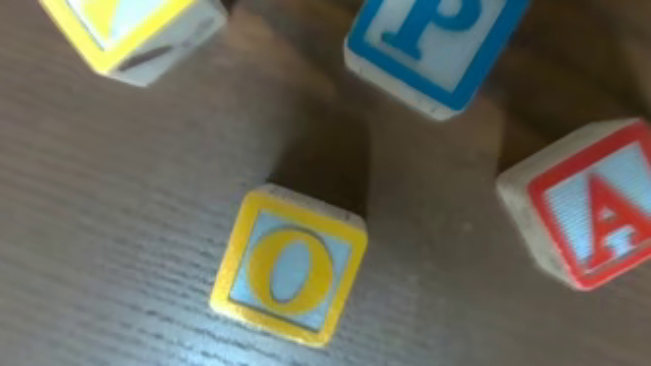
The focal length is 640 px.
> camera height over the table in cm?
It's 17.4 cm up.
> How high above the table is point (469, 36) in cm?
Its height is 3.1 cm.
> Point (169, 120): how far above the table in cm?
It's 0.0 cm up.
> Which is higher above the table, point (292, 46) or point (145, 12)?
Point (145, 12) is higher.
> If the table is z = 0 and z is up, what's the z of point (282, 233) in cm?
It's 3.0 cm up.
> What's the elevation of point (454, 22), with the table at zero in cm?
It's 3.1 cm up.
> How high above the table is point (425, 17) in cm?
Its height is 3.1 cm.
